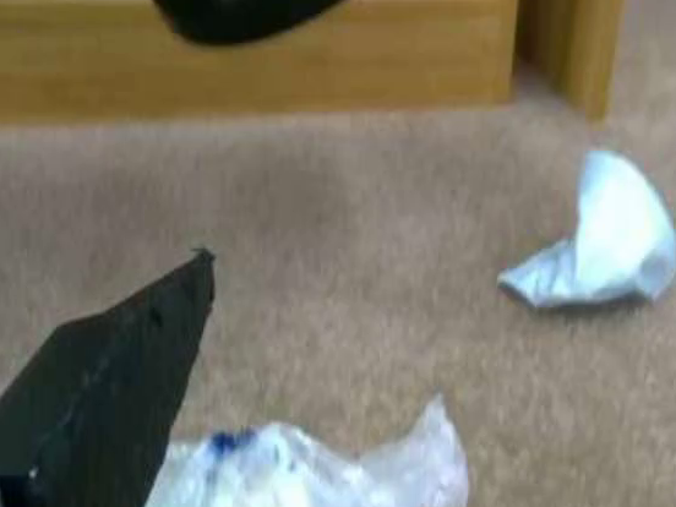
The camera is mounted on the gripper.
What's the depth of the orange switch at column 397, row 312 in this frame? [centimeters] Not found.
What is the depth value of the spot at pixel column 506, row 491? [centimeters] 29.3
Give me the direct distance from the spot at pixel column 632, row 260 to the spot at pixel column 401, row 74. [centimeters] 34.7
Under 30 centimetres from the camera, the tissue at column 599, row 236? No.
